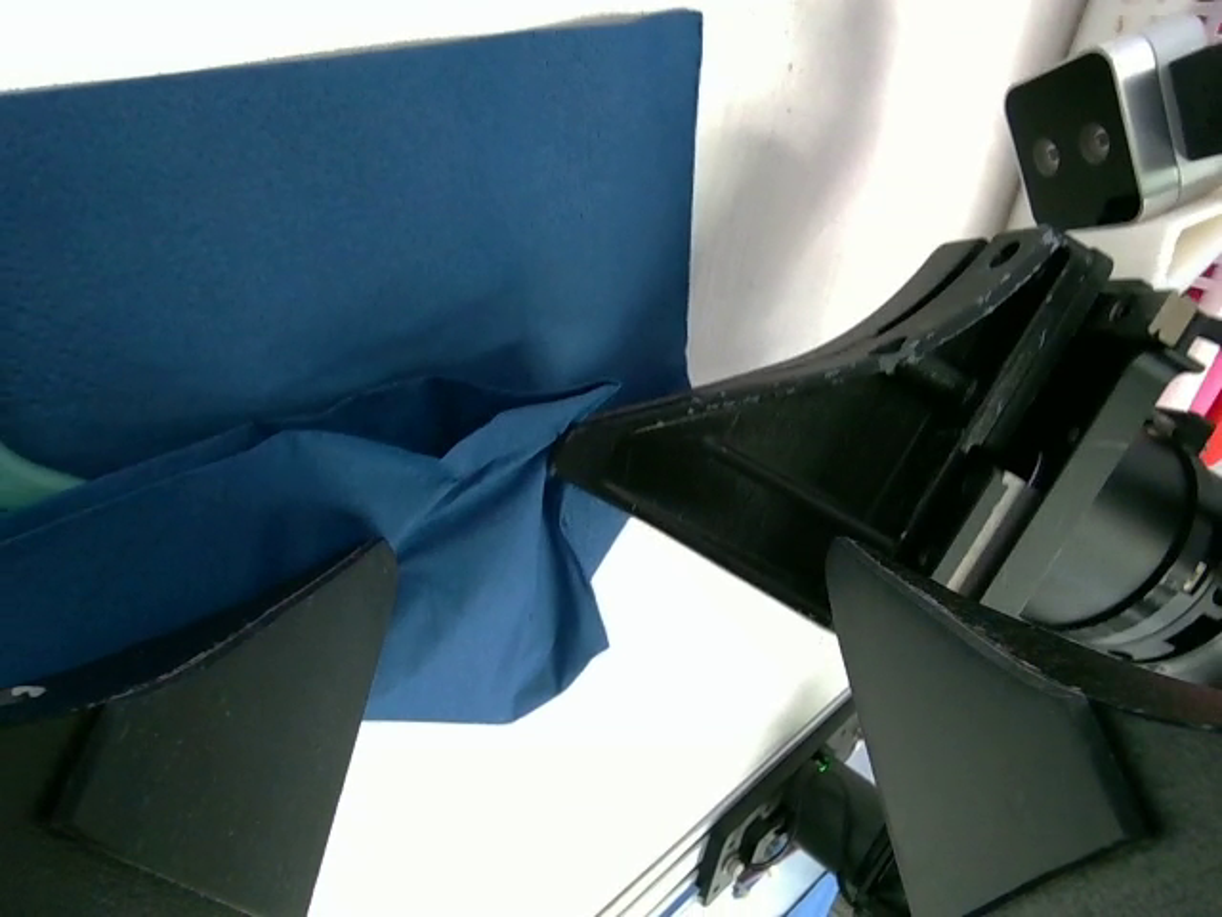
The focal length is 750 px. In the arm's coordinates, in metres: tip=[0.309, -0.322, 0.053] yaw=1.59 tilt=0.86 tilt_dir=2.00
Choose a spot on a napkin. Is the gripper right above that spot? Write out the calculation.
Napkin: at (344, 249)
Where the gripper would land: (484, 496)
Offset right in the picture ≈ -0.017 m
Offset up in the picture ≈ 0.057 m
Picture right, in the arm's axes = (cos(yaw), sin(yaw)) = (cos(1.59), sin(1.59)) = (-0.019, 1.000)
Picture up, in the arm's axes = (-sin(yaw), cos(yaw)) = (-1.000, -0.019)
Move = offset right · picture right + offset up · picture up = -0.017 · (-0.019, 1.000) + 0.057 · (-1.000, -0.019) = (-0.057, -0.018) m
Target = tip + move = (0.309, -0.322) + (-0.057, -0.018) = (0.252, -0.340) m
Length of the move = √((-0.057)² + (-0.018)²) = 0.060 m
Lined up (within 0.02 m)? 0.060 ≥ 0.02, so no
